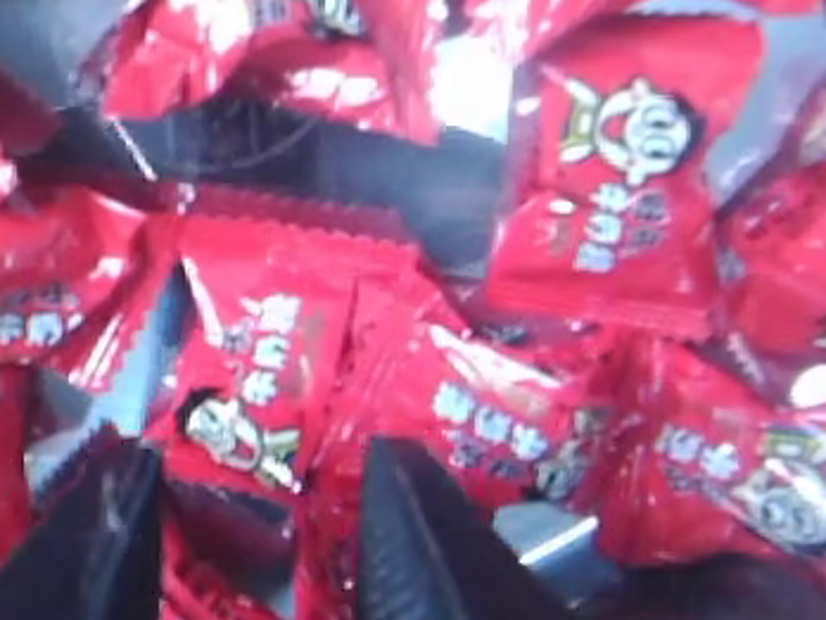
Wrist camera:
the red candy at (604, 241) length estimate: 0.038 m
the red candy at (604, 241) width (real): 0.021 m
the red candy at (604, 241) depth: 0.141 m
